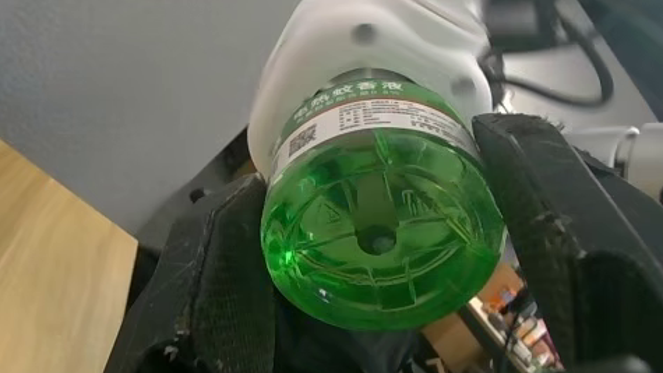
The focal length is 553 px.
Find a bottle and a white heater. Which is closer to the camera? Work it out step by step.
Bottle: at (379, 204), depth ≈ 9.7 cm
White heater: at (383, 49), depth ≈ 12.4 cm
Compare the depths: 9.7 < 12.4
Answer: bottle
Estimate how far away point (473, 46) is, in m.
0.14
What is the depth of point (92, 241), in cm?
51.0
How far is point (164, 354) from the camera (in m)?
0.06
